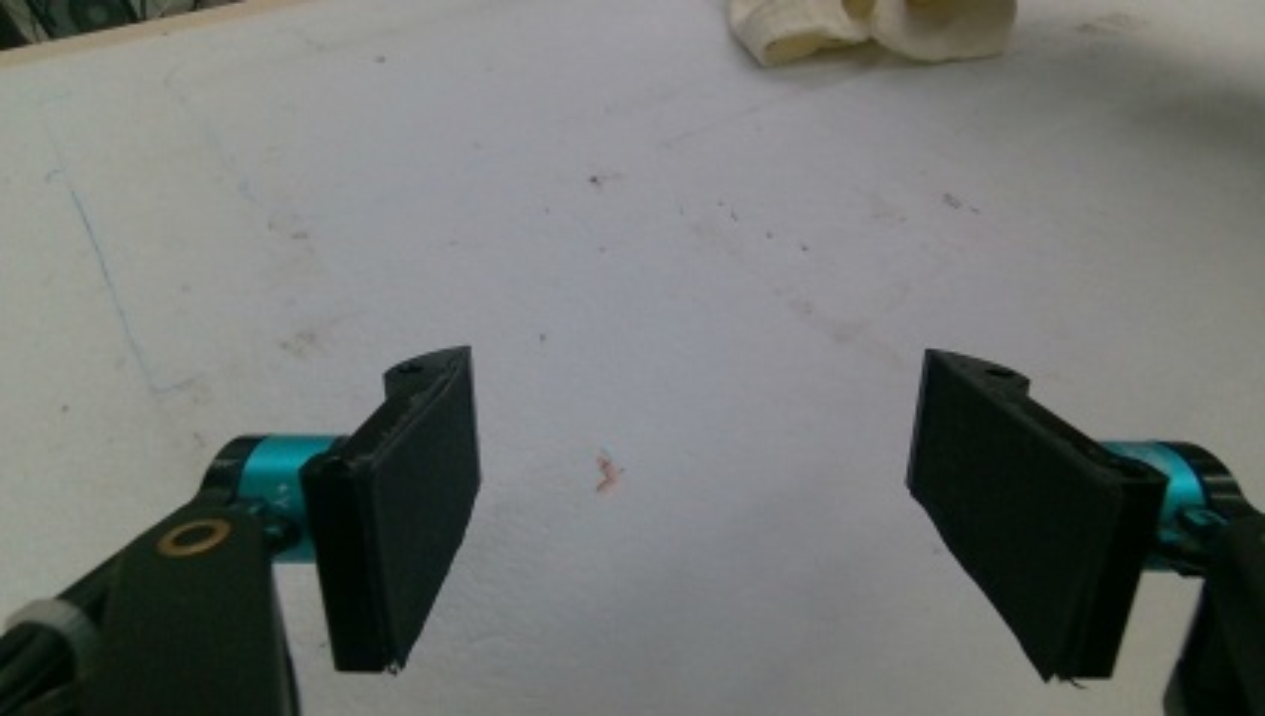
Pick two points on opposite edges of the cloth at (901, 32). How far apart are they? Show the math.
Physical size ≈ 15.0 cm
Edges: (735, 32), (1009, 32)
Size in pixels = 1009 − 735 = 274 px
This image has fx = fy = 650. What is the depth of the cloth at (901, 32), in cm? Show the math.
Distance = focal length × physical size ÷ size in pixels = 650 × 15.0 ÷ 274 = 35.6 cm
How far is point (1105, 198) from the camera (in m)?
0.270
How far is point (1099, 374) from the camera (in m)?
0.206
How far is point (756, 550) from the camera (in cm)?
16.4
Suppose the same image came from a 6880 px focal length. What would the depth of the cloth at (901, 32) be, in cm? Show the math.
Distance = focal length × physical size ÷ size in pixels = 6880 × 15.0 ÷ 274 = 376.6 cm
